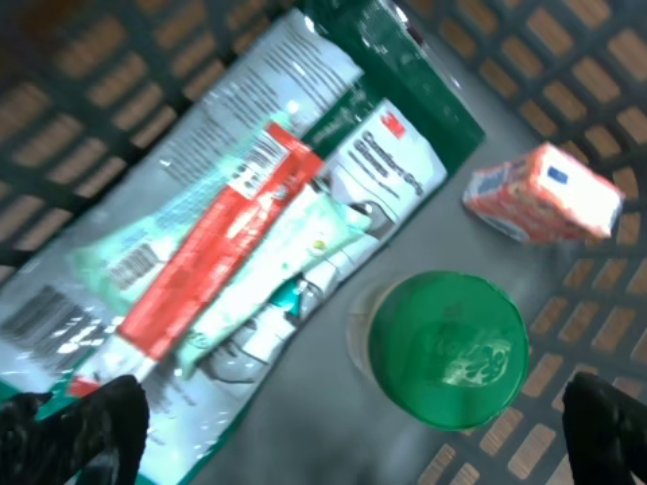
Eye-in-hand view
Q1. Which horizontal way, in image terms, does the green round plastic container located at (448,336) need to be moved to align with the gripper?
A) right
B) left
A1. B

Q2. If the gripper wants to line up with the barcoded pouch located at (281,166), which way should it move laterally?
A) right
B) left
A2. B

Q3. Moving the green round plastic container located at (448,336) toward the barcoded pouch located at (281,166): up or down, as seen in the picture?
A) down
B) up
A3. B

